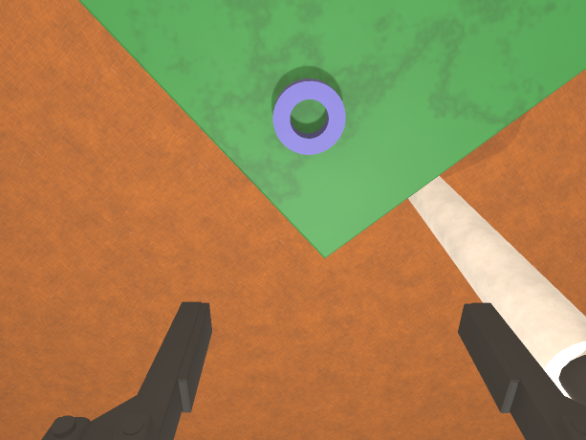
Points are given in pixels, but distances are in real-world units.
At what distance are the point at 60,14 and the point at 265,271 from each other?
2.626ft

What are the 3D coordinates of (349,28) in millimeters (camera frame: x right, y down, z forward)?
(45, -152, 324)

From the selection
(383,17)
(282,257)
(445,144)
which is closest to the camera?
(383,17)

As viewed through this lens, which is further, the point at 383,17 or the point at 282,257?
the point at 282,257

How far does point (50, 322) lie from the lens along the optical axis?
1267 mm

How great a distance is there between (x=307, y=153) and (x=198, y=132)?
2.423 feet

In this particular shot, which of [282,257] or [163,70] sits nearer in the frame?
[163,70]

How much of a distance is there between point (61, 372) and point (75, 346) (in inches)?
5.10

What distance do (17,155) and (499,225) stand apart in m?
1.300

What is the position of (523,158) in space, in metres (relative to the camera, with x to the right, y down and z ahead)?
(0.602, -0.161, 1.063)

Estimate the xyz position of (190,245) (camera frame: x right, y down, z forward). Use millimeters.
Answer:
(-291, 72, 1158)

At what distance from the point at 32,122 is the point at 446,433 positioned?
167.0 cm

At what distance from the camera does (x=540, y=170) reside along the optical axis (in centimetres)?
107.8

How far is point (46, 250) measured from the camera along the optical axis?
1.159m

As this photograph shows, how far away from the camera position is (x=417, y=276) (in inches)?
47.80

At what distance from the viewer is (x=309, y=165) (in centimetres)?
37.2

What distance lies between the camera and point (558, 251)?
1.183 m

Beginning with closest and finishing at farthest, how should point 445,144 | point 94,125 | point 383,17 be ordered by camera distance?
point 383,17
point 445,144
point 94,125

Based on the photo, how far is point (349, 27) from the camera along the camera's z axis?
324 mm

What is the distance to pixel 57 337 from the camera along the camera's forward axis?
1291 millimetres

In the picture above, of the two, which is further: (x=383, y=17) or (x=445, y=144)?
(x=445, y=144)

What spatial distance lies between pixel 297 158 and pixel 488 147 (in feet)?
2.803

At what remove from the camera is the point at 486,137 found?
36.3cm
